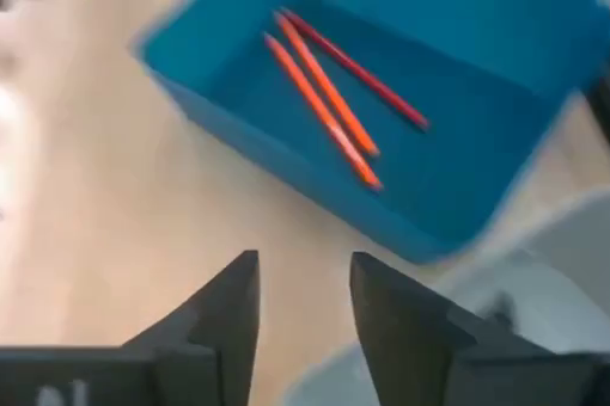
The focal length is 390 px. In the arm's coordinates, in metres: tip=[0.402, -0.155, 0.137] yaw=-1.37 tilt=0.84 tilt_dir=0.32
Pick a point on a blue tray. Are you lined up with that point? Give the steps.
Blue tray: at (486, 60)
Spot straight below the gripper: (310, 350)
Gap right in the image ≈ 0.148 m
Gap up in the image ≈ 0.210 m
Image right, in the arm's axes = (cos(yaw), sin(yaw)) = (cos(-1.37), sin(-1.37)) = (0.199, -0.980)
Image up, in the arm's axes = (-sin(yaw), cos(yaw)) = (0.980, 0.199)
Move = gap right × image right + gap up × image up = 0.148 × (0.199, -0.980) + 0.210 × (0.980, 0.199) = (0.235, -0.103) m
New position = tip + move = (0.402, -0.155) + (0.235, -0.103) = (0.637, -0.258) m
Length of the move = √(0.235² + (-0.103)²) = 0.257 m
Lined up (within 0.02 m)? 0.257 ≥ 0.02, so no
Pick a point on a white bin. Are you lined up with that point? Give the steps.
White bin: at (568, 275)
Spot straight below the gripper: (310, 350)
Gap right in the image ≈ 0.155 m
Gap up in the image ≈ 0.038 m
Image right, in the arm's axes = (cos(yaw), sin(yaw)) = (cos(-1.37), sin(-1.37)) = (0.199, -0.980)
Image up, in the arm's axes = (-sin(yaw), cos(yaw)) = (0.980, 0.199)
Move = gap right × image right + gap up × image up = 0.155 × (0.199, -0.980) + 0.038 × (0.980, 0.199) = (0.068, -0.144) m
New position = tip + move = (0.402, -0.155) + (0.068, -0.144) = (0.470, -0.299) m
Length of the move = √(0.068² + (-0.144)²) = 0.159 m
Lined up (within 0.02 m)? 0.159 ≥ 0.02, so no
